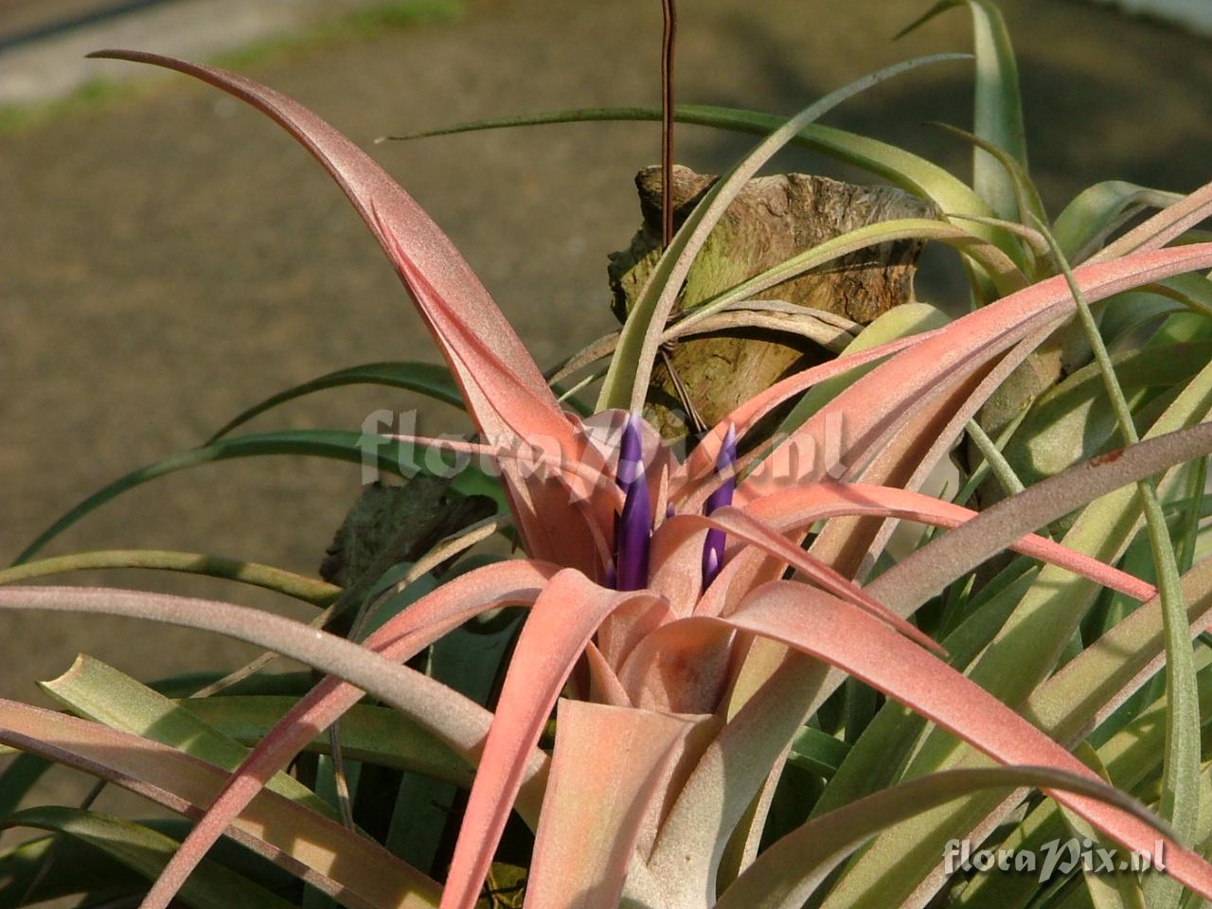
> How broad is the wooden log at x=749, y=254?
75 mm
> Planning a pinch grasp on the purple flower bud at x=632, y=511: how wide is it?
5 mm
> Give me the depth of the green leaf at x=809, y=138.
461 mm
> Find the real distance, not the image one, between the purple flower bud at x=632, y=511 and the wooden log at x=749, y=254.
127 mm
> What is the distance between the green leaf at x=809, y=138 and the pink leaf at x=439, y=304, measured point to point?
138 mm
